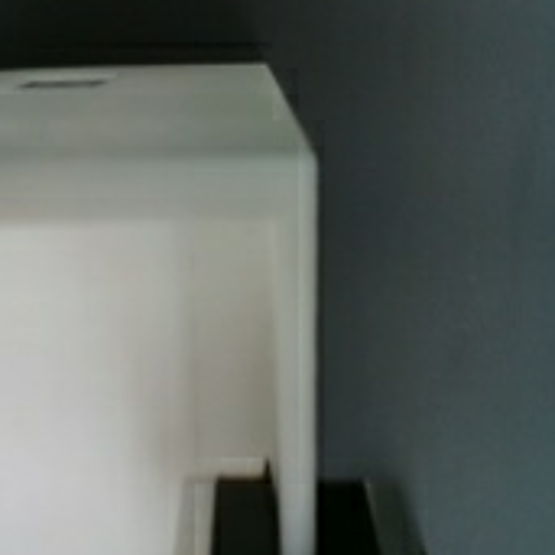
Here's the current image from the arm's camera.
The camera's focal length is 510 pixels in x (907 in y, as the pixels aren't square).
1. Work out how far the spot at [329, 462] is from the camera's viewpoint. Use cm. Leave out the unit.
20.1
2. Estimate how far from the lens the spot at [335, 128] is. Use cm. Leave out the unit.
18.1
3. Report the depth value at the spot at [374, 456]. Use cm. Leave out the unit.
20.2
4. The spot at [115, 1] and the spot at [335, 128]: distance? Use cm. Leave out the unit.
7.9
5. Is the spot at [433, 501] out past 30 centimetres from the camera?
No.
